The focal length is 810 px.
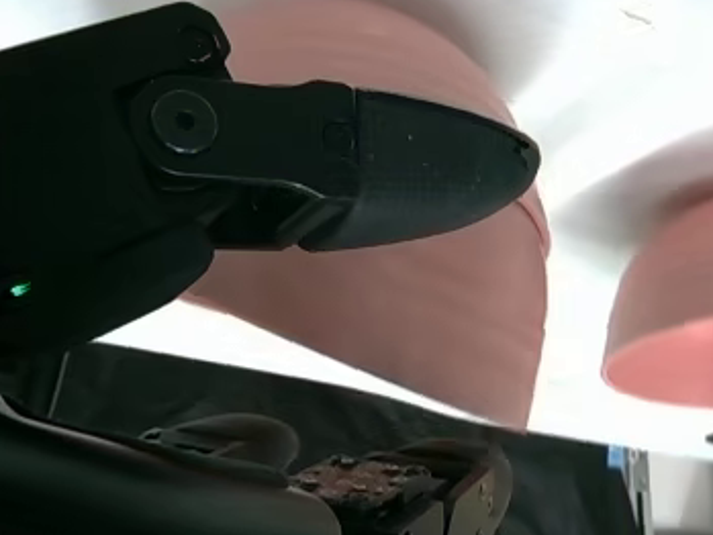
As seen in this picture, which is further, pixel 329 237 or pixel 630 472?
pixel 630 472

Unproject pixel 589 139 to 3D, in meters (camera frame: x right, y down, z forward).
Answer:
(0.078, -0.043, 0.272)

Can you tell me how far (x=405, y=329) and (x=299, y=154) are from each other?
73mm

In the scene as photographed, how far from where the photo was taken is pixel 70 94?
83 millimetres

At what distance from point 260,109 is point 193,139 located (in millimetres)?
10

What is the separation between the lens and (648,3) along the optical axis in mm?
209

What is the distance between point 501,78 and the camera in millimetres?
243

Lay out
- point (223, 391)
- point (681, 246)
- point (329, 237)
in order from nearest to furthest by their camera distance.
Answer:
point (329, 237), point (681, 246), point (223, 391)

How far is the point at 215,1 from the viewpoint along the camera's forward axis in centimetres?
21.8

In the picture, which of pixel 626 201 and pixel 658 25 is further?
pixel 626 201

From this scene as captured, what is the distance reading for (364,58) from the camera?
180mm

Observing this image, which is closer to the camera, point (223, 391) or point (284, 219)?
point (284, 219)

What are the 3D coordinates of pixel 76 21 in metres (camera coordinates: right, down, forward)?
(-0.078, -0.069, 0.228)

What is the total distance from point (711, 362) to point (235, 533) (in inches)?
12.30

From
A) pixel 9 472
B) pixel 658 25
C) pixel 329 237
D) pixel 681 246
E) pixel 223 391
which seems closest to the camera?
pixel 9 472

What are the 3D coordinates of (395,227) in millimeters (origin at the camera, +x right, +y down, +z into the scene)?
(5, -5, 113)

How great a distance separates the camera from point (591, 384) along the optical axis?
0.557m

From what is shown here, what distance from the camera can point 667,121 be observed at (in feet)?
0.849

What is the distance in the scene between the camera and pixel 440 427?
33.98 inches

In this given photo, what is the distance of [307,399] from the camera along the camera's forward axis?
83.4 cm

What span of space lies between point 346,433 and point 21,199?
776mm

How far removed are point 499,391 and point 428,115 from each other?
0.272ft

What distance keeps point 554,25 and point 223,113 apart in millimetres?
154
